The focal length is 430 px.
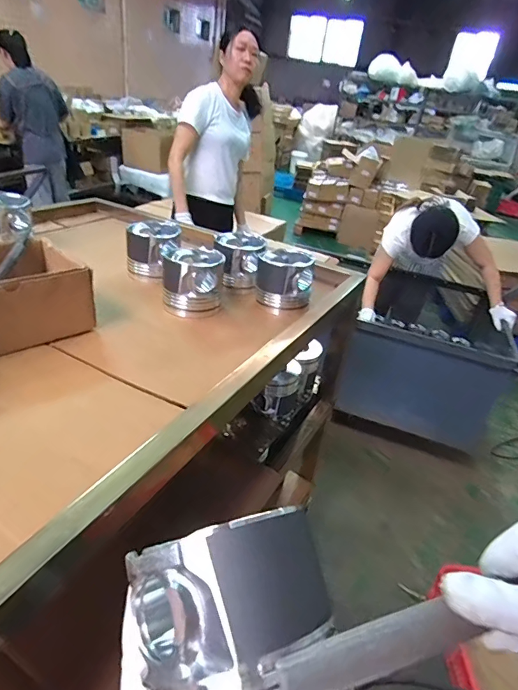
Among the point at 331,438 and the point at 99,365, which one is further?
the point at 331,438

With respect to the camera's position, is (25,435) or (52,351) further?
(52,351)

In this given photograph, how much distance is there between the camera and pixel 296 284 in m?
0.689

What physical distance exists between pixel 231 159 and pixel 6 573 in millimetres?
1871

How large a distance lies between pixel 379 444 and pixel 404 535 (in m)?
0.430

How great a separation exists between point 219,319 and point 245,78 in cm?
145.6

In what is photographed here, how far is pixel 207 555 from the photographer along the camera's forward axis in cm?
18.2

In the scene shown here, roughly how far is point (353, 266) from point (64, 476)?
6.925 ft

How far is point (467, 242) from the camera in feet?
5.917

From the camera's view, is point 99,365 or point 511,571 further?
point 99,365

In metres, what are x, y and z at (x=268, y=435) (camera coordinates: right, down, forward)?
(0.017, 0.164, 0.769)

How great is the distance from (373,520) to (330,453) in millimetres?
313

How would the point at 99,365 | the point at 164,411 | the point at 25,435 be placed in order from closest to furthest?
the point at 25,435 < the point at 164,411 < the point at 99,365

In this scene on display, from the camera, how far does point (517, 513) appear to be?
1749 millimetres

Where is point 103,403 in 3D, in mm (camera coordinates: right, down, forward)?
(-173, 65, 474)

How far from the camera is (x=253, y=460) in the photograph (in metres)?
0.692

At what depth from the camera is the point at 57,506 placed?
353mm

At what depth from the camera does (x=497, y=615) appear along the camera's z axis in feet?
0.666

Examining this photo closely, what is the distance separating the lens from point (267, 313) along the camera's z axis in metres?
0.709

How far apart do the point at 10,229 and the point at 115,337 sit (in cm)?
38.0

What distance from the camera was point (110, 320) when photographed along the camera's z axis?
0.638 m

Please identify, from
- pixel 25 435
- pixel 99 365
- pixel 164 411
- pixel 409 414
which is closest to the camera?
pixel 25 435

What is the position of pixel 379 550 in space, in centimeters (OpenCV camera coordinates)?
(44.8, 76.7, 159.0)
